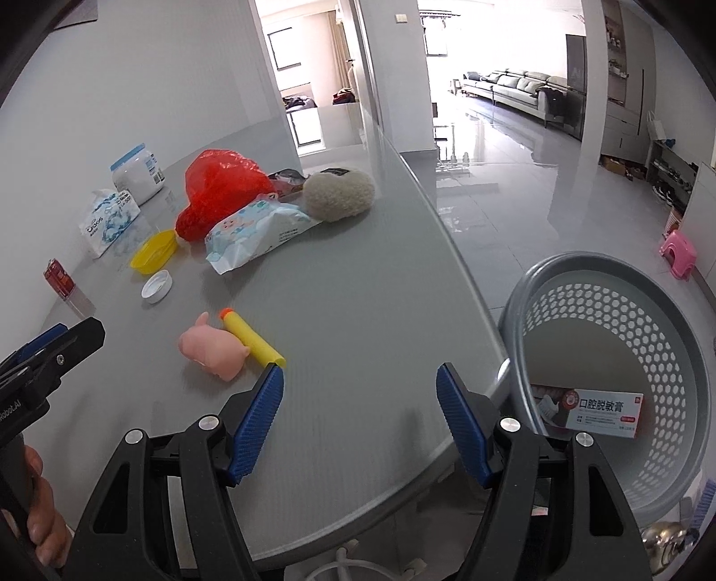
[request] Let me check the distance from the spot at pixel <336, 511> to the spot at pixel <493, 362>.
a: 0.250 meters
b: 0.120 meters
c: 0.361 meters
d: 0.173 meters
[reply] b
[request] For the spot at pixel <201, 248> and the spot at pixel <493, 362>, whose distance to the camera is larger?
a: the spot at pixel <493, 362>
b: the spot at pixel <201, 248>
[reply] b
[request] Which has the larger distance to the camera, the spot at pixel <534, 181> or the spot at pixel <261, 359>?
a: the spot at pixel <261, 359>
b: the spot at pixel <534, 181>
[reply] b
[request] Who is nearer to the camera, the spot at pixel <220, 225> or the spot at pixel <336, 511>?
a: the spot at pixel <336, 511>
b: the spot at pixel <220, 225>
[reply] a
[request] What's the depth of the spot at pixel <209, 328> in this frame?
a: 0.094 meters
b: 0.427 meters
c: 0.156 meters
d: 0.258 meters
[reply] c
